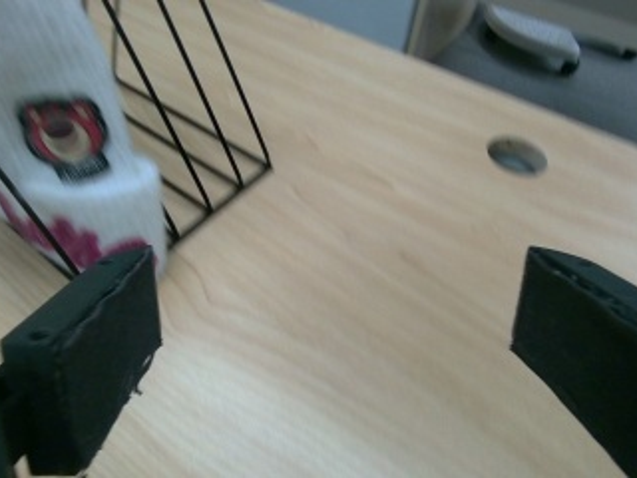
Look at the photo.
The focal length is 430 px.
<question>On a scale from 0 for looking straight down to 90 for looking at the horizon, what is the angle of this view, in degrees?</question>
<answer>39</answer>
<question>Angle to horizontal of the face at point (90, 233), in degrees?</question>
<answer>81</answer>
